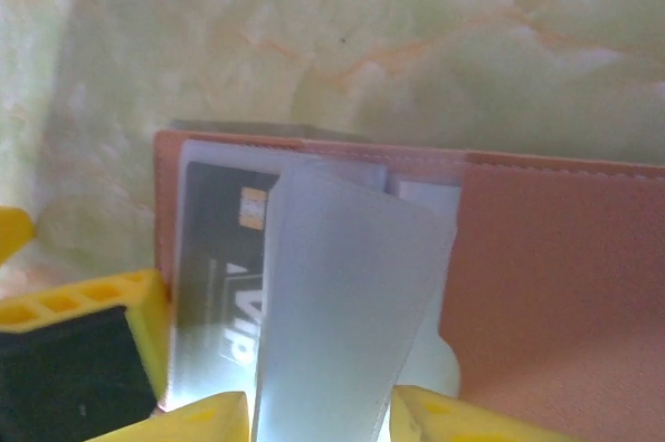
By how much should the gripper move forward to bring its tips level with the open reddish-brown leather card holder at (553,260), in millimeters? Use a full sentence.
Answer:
Along where the gripper points, the separation between its tips and the open reddish-brown leather card holder at (553,260) is 10 millimeters.
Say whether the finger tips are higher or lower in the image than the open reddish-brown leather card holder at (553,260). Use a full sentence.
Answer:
In the image, the finger tips appear lower than the open reddish-brown leather card holder at (553,260).
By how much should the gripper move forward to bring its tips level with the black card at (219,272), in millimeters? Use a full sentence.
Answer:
Along where the gripper points, the separation between its tips and the black card at (219,272) is 45 millimeters.
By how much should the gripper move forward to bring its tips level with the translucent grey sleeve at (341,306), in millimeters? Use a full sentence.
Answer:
Along where the gripper points, the separation between its tips and the translucent grey sleeve at (341,306) is 19 millimeters.
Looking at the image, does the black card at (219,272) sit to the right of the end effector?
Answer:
No
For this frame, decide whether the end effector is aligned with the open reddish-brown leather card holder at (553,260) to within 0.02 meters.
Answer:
No
